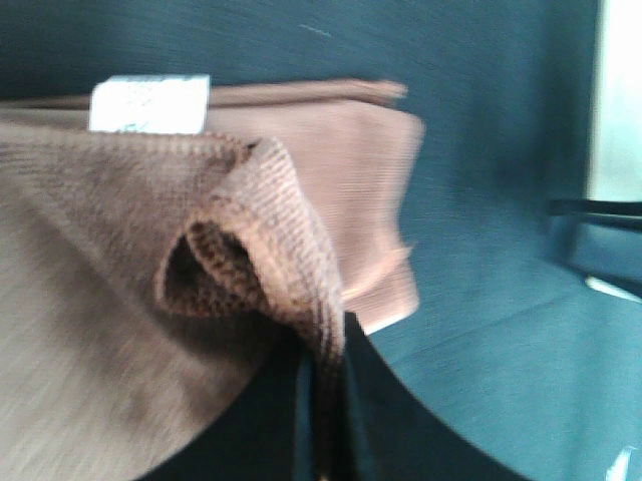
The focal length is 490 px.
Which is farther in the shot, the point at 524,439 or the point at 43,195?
the point at 524,439

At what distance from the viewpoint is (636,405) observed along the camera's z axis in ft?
1.84

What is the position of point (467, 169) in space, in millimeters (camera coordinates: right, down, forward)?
(94, -31, 313)

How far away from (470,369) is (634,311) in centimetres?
29.7

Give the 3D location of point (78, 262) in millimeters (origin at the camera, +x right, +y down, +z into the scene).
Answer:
(-77, 14, 160)

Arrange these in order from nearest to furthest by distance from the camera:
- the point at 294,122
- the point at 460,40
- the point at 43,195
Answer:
the point at 43,195 → the point at 294,122 → the point at 460,40

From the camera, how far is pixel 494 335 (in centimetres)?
35.2

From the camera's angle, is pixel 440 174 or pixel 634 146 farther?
pixel 634 146

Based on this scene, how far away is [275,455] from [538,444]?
1.404ft

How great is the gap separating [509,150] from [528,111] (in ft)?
0.12

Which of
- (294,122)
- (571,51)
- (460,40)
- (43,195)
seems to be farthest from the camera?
(571,51)

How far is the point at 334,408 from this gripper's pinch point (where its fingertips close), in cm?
2.7

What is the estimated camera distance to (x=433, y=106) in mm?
285

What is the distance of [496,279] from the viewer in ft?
1.14

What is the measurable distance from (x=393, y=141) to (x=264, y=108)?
84mm

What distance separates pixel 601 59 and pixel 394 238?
0.26 metres

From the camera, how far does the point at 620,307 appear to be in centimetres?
50.0

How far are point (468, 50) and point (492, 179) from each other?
86 mm

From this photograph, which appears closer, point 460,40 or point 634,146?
point 460,40

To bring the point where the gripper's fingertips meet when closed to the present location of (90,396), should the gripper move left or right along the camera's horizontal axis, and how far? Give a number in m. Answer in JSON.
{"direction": "left", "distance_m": 0.075}

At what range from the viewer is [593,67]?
0.40 meters

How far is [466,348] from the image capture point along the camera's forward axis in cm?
33.1

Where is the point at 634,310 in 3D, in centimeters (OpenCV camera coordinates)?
(33.2, 9.7, 52.6)

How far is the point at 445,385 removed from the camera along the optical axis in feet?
1.05

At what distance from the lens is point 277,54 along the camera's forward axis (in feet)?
0.70

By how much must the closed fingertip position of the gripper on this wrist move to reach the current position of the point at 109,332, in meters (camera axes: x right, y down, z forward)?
(-0.069, 0.006, 0.044)

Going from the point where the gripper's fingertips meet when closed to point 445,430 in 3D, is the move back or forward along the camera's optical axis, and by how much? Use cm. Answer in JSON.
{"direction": "back", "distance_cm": 4.9}
